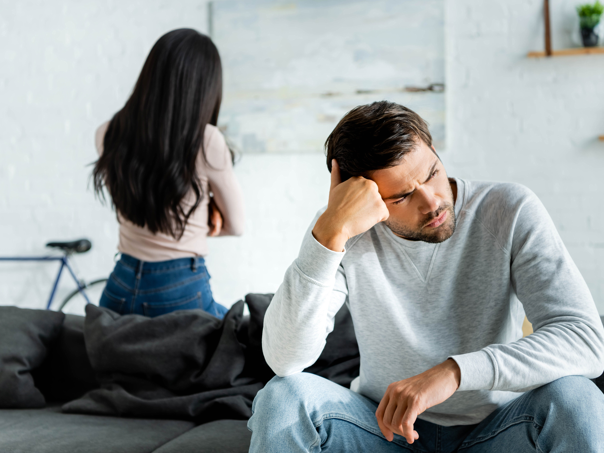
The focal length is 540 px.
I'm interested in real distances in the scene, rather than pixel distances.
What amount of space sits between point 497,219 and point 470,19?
6.13 ft

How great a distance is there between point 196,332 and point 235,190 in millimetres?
480

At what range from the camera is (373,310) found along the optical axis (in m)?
1.26

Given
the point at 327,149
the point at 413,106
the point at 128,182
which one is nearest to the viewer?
the point at 327,149

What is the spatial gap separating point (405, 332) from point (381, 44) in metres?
1.96

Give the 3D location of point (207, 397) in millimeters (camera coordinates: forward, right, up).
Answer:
(1637, -284, -513)

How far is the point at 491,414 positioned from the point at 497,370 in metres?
0.23

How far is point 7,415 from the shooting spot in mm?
1698

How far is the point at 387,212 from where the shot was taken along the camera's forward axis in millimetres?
1173

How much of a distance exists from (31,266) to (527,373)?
3.17 metres

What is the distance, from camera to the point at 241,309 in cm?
176

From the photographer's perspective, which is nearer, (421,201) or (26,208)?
(421,201)

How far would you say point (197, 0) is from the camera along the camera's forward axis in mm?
3040

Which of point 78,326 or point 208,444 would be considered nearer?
point 208,444

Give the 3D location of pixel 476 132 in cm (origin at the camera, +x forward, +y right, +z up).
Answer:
(276, 89, 48)

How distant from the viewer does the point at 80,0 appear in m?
3.21

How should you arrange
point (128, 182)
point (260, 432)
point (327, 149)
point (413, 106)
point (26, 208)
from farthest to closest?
point (26, 208) → point (413, 106) → point (128, 182) → point (327, 149) → point (260, 432)

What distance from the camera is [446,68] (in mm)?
2749

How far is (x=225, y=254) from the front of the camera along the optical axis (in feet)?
10.2

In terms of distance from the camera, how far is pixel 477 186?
129 cm

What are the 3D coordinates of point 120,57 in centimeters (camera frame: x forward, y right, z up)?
(318, -105, 98)

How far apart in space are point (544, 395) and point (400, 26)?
2220mm
